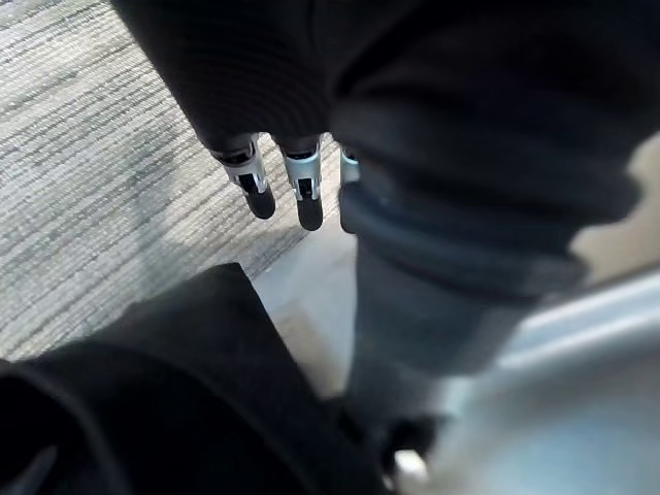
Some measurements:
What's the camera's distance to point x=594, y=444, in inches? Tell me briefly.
3.5 inches or so.
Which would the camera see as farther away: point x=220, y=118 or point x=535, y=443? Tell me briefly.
My answer is point x=535, y=443.
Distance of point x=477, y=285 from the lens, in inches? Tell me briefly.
I'd say 3.1 inches.
